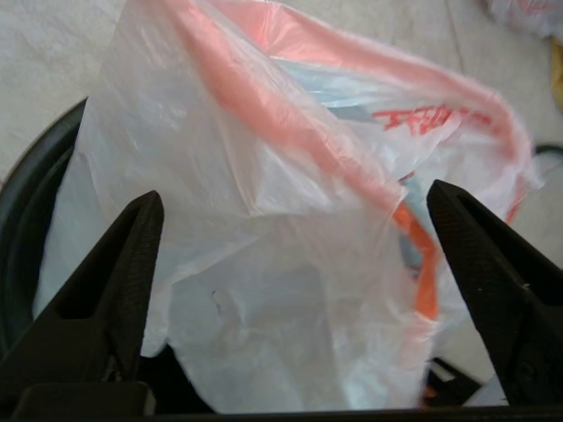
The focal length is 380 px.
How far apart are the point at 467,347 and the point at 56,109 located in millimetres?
677

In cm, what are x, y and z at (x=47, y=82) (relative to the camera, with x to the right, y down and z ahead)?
(-24.0, -13.1, 37.9)

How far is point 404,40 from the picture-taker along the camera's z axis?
516mm

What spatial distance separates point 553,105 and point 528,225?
0.196 meters

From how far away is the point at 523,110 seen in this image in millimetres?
607

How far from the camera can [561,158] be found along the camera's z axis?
647 mm

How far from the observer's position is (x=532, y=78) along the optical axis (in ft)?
1.980

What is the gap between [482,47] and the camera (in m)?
0.562

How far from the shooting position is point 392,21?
1.657ft

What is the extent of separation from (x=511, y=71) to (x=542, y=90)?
0.232ft

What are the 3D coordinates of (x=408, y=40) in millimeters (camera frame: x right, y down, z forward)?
(168, -228, 518)

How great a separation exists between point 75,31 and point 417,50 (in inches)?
16.83

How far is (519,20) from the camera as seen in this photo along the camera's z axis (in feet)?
1.790

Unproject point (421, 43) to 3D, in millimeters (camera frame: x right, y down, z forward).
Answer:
(188, -227, 526)

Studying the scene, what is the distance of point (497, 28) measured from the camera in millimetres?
566

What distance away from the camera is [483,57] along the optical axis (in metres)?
0.565
